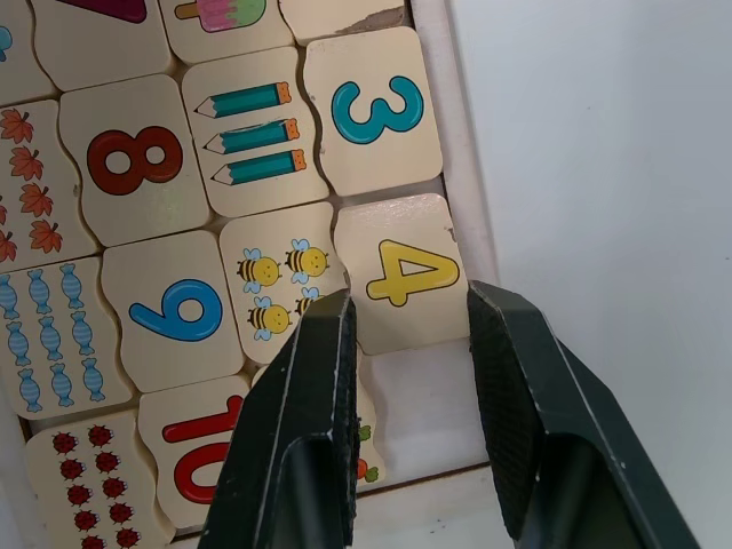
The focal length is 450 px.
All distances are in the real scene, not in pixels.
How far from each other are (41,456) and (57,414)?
0.46 inches

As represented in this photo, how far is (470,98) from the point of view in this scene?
0.347ft

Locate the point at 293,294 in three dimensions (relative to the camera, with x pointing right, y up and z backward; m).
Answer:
(-0.017, -0.005, -0.106)

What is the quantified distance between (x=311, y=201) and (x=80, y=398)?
0.073 metres

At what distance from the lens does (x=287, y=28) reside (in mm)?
99

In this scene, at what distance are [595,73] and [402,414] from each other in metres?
0.097

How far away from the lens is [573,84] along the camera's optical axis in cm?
10.8

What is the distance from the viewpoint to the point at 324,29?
3.90 inches

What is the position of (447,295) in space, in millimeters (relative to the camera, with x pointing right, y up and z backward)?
(18, -5, -100)

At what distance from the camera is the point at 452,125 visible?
10.6 centimetres

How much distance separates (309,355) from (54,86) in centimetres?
8.5

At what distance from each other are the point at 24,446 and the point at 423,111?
0.125 meters

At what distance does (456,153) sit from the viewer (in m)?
0.106

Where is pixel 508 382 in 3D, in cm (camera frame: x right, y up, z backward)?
(2.3, -1.8, -7.3)

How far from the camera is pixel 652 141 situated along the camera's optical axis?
0.110 metres

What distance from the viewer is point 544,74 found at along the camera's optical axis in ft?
0.351

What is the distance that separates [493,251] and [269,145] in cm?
5.9

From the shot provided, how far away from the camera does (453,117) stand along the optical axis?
106mm
